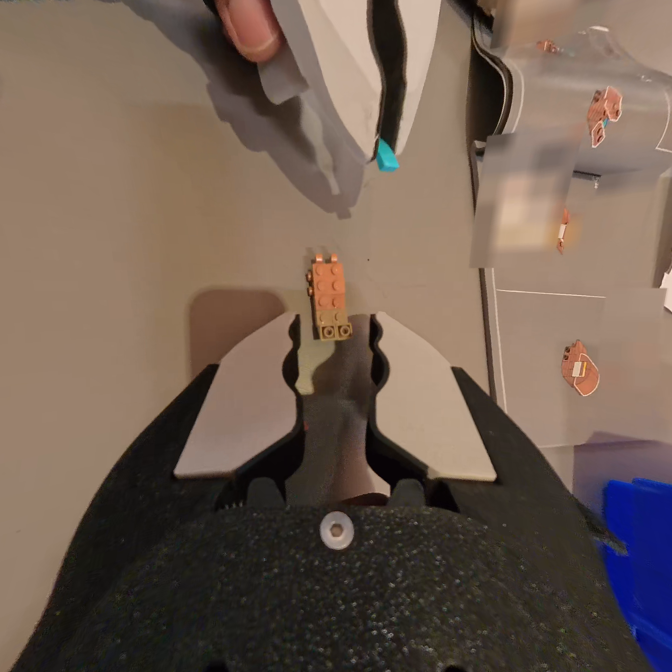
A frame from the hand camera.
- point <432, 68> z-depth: 196 millimetres.
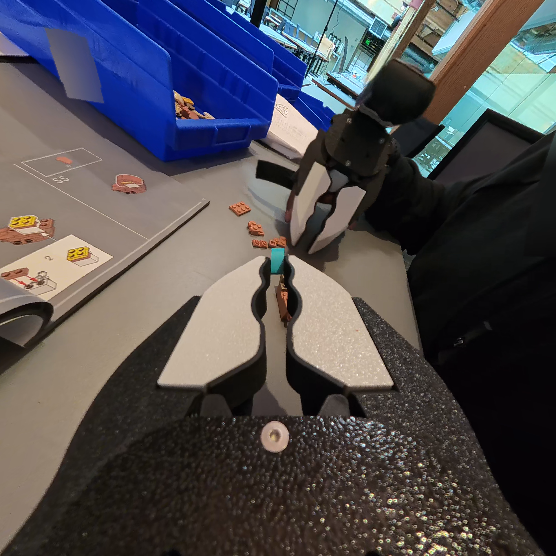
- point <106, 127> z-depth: 266 millimetres.
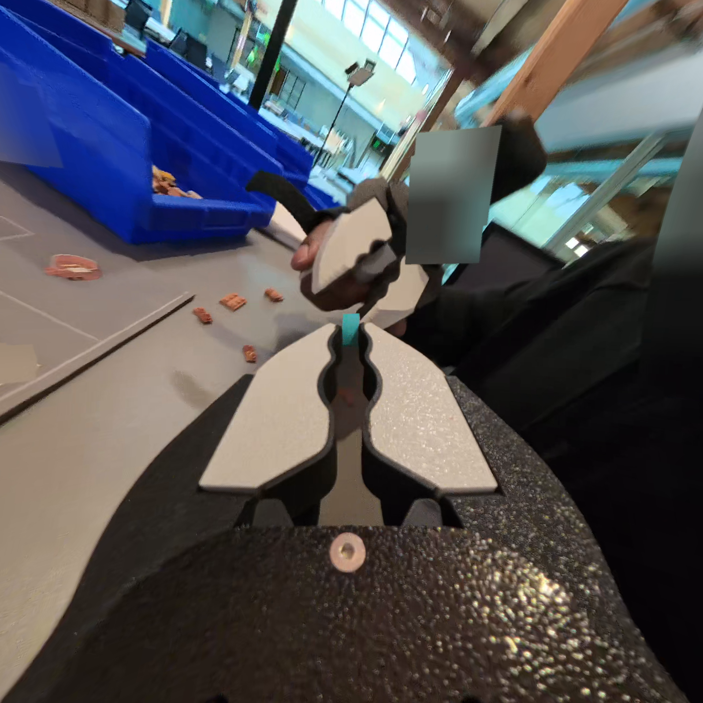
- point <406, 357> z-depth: 103 millimetres.
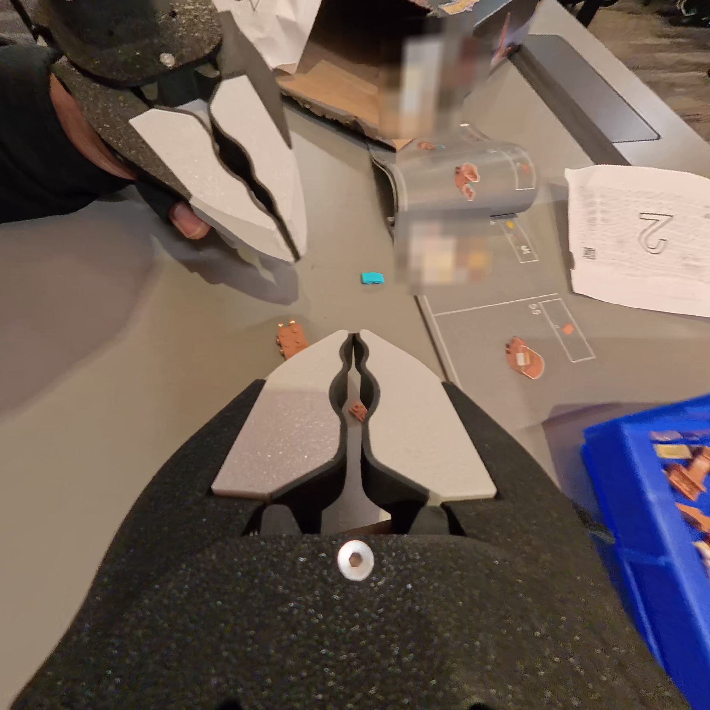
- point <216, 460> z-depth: 70 millimetres.
